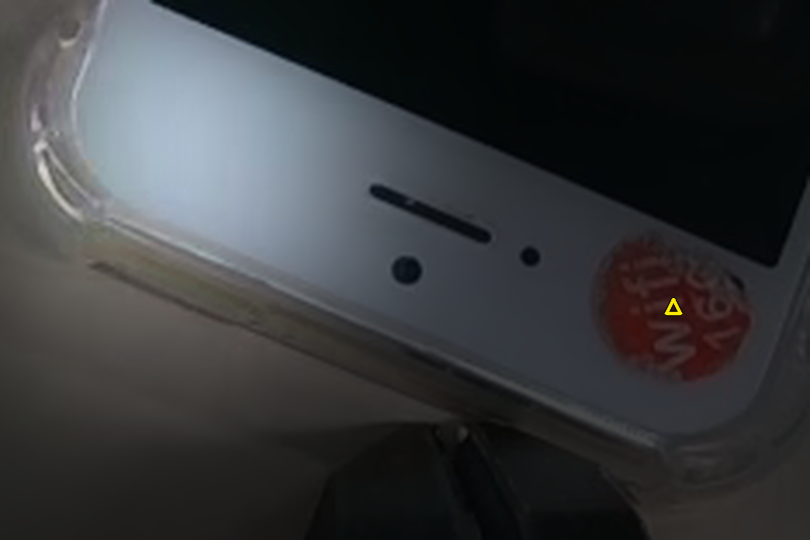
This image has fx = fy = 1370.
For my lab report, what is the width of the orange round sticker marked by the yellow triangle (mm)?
approximately 12 millimeters
